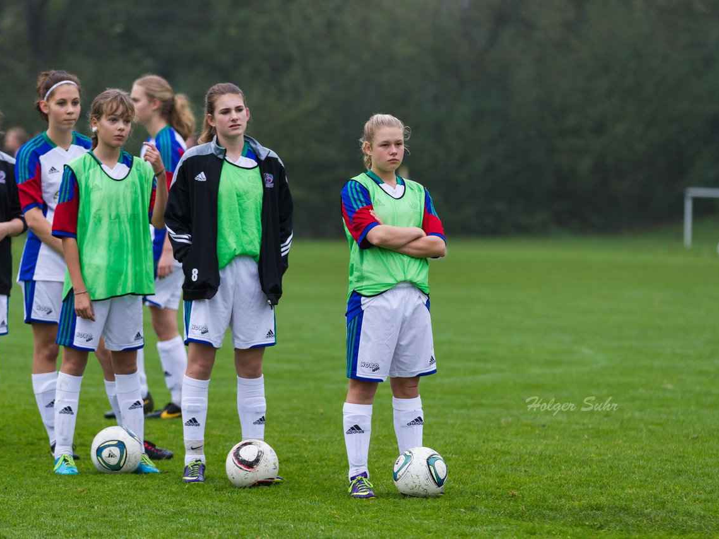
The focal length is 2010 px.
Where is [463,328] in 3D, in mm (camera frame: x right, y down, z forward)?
(1305, 744, 25337)

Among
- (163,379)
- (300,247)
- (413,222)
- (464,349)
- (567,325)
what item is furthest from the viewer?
(300,247)

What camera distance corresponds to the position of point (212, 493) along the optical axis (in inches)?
394

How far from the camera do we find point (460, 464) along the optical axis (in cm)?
1153

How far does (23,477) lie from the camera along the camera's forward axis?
10.6 metres

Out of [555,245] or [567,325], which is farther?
[555,245]

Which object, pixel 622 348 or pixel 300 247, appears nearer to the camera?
pixel 622 348

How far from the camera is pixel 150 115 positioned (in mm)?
14109

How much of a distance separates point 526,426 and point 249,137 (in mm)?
3864

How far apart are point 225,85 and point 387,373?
175 centimetres

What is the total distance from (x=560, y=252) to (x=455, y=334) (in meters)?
38.1

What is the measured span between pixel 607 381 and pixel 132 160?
765 cm

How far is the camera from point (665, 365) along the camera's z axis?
63.7ft

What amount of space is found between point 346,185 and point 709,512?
2.43 m

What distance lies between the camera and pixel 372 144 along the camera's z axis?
1023 centimetres

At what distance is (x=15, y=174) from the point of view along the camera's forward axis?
11768 millimetres

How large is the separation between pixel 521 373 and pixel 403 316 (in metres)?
8.80

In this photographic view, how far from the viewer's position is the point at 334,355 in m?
21.2

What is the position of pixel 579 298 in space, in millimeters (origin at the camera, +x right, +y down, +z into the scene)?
(3588, 469, 32826)

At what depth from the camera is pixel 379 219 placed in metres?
10.0

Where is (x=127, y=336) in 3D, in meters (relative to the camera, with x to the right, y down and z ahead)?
(-1.27, 0.37, 10.98)

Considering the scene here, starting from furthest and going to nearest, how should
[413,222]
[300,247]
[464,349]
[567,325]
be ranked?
[300,247] > [567,325] > [464,349] > [413,222]
